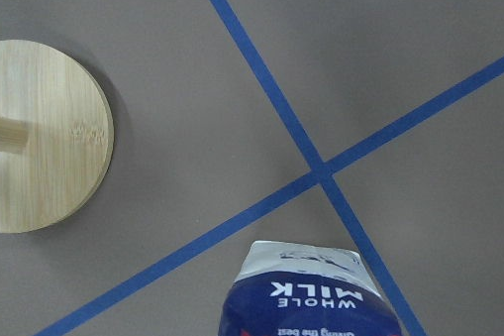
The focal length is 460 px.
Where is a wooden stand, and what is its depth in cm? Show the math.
Location: (49, 115)
Edges: (50, 48), (50, 224)
Apparent size = 224 − 48 = 176 px
Actual size ≈ 11.7 cm
Distance = focal length × actual size ÷ apparent size = 460 × 11.7 ÷ 176 = 30.6 cm
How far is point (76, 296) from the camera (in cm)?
31.4
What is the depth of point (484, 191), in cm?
32.3
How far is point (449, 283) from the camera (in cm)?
32.1
